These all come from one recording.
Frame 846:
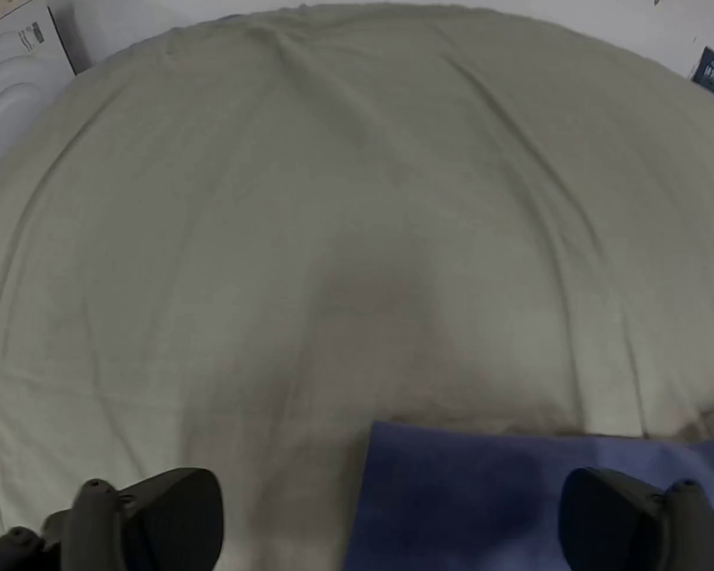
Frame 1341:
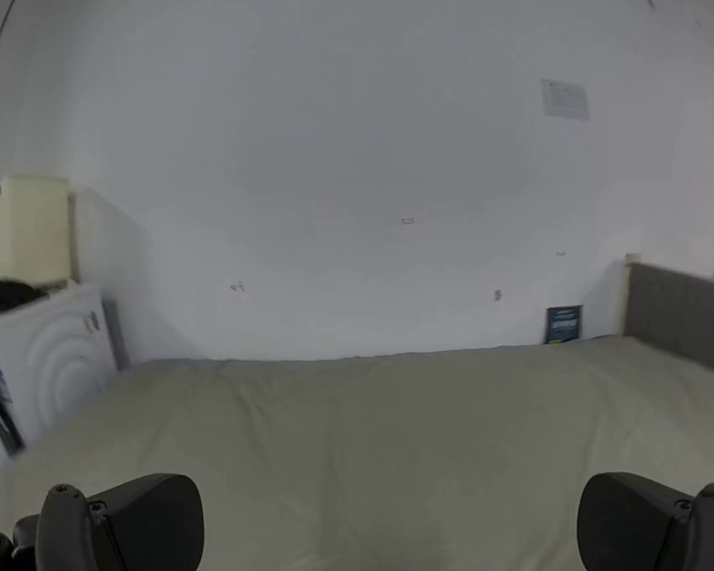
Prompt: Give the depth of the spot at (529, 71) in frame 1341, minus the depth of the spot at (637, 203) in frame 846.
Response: 90.4cm.

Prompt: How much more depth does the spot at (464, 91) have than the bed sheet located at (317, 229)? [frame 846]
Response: 7.5cm.

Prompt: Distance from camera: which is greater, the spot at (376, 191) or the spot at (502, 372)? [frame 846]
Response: The spot at (376, 191).

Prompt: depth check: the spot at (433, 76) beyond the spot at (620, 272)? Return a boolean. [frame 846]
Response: True

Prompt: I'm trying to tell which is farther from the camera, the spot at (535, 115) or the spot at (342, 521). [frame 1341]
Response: The spot at (535, 115).

